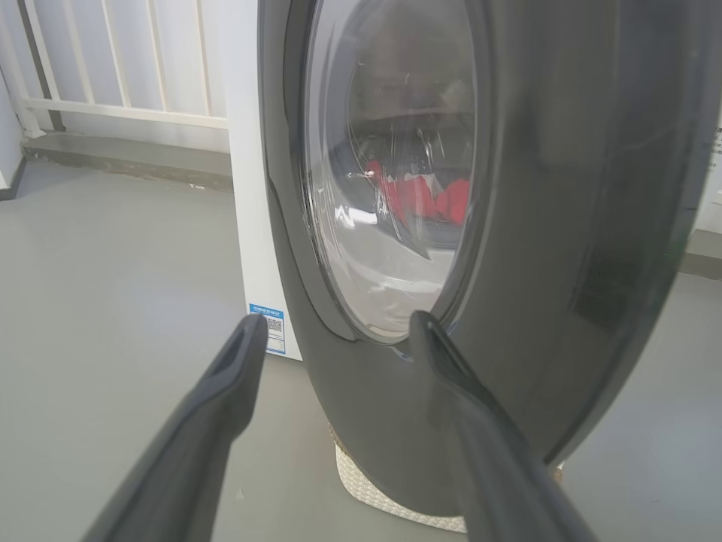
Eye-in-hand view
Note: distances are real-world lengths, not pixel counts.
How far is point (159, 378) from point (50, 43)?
62.3 in
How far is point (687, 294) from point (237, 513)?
52.9 in
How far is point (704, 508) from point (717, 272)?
38.8 in
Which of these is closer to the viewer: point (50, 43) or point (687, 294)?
Point (687, 294)
